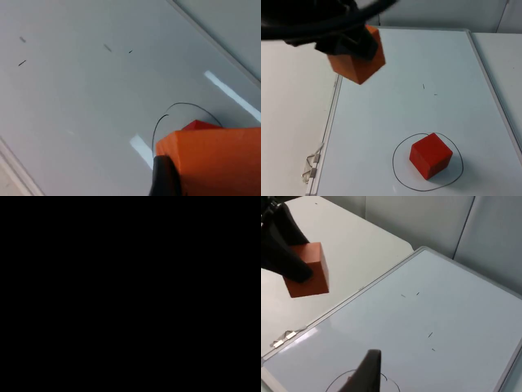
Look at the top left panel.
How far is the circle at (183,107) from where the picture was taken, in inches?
16.0 inches
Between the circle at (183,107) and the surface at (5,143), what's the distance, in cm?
26.6 centimeters
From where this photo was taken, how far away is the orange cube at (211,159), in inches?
4.3 inches
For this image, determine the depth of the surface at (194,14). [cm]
50.3 centimeters
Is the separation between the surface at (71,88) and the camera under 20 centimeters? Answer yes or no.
no
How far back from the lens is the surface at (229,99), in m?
0.429 meters
